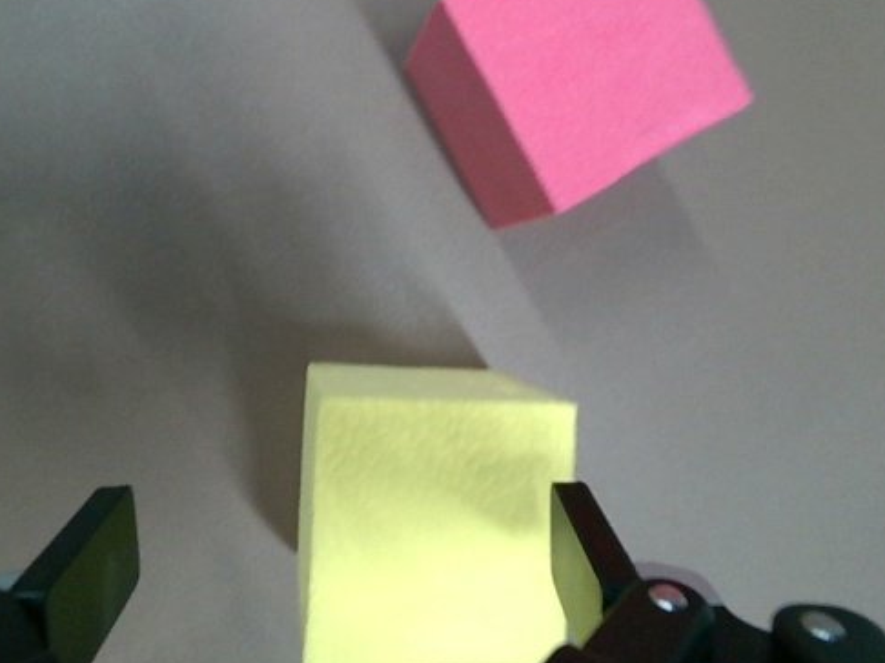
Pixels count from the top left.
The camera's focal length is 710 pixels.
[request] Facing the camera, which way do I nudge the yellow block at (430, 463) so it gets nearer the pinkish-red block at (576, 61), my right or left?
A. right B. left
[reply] B
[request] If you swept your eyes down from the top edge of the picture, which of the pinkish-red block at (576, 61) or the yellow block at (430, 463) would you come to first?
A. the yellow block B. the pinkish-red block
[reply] B
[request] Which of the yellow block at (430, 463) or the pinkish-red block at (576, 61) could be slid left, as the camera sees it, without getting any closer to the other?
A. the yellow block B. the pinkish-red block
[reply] A
